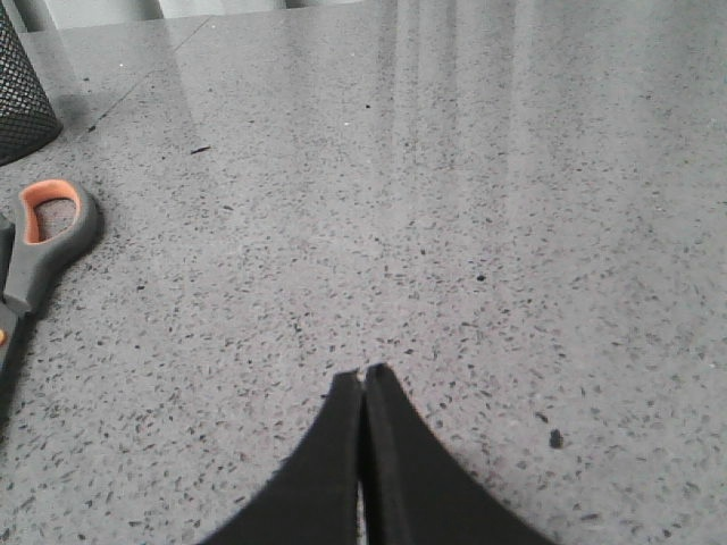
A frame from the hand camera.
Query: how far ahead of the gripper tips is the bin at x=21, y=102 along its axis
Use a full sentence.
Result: The forward offset of the bin at x=21, y=102 from the gripper's fingertips along the approach axis is 10.0 inches.
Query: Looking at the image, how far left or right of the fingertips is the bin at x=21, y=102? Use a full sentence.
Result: The lateral shift required before the jaws line up with the bin at x=21, y=102 is 8.1 inches left.
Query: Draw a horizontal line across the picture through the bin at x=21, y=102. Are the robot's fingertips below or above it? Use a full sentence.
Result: In the picture, the robot's fingertips are below the bin at x=21, y=102.
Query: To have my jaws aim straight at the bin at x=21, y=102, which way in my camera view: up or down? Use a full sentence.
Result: To line up on the bin at x=21, y=102, the camera view shows the gripper should go up.
